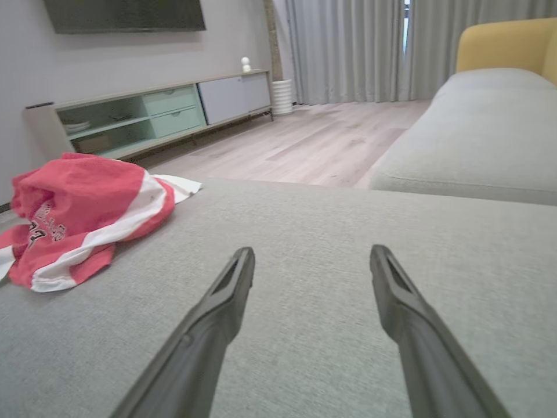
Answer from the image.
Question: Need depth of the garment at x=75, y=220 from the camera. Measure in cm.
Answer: Looks like 35.2 cm.

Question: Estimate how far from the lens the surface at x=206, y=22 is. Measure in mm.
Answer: Somewhere near 2752 mm.

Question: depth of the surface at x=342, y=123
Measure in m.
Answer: About 2.607 m from the camera.

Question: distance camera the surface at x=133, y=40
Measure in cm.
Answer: Roughly 227.2 cm.

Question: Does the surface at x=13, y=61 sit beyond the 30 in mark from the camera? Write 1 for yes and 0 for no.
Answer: 1

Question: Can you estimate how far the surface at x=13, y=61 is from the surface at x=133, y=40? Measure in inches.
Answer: 31.2 in or so.

